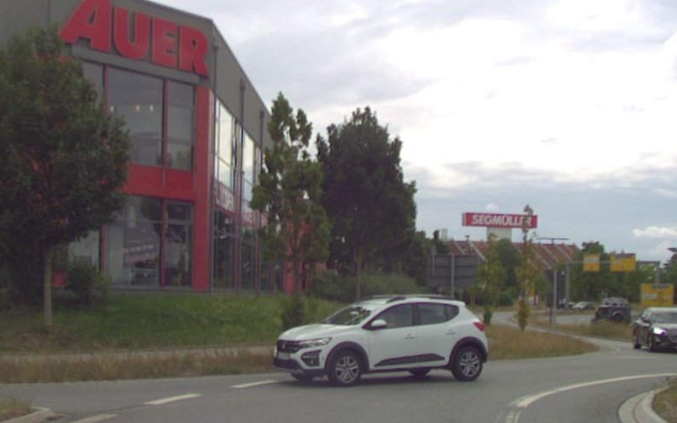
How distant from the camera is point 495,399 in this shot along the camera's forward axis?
13889 millimetres

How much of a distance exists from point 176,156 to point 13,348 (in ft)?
47.3

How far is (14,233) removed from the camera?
2051 cm

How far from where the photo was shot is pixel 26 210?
20666 mm

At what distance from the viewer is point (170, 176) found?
108ft

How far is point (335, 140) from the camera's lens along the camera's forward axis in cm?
3285

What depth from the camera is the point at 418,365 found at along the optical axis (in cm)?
1541

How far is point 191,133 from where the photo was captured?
34426 millimetres

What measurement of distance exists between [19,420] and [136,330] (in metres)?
15.0

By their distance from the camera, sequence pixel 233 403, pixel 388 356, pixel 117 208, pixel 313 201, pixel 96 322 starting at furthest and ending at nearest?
1. pixel 96 322
2. pixel 117 208
3. pixel 313 201
4. pixel 388 356
5. pixel 233 403

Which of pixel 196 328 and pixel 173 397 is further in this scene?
pixel 196 328

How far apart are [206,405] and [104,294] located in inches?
609

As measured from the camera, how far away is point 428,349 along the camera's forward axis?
610 inches

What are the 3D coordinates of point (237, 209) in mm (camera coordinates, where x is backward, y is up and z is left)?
(-41533, 120, 4922)

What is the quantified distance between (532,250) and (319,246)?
23910 millimetres

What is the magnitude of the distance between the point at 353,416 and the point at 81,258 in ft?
74.4

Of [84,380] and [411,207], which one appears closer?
[84,380]

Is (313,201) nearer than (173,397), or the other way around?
(173,397)

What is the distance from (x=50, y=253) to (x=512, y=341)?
40.5 feet

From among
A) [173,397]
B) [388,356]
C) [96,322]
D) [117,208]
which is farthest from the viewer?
[96,322]

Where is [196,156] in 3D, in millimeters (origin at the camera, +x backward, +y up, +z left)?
(-33825, 2148, 5641)

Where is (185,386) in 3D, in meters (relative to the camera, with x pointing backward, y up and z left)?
(-15.88, -3.24, 2.91)

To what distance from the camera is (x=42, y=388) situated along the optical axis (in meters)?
15.5
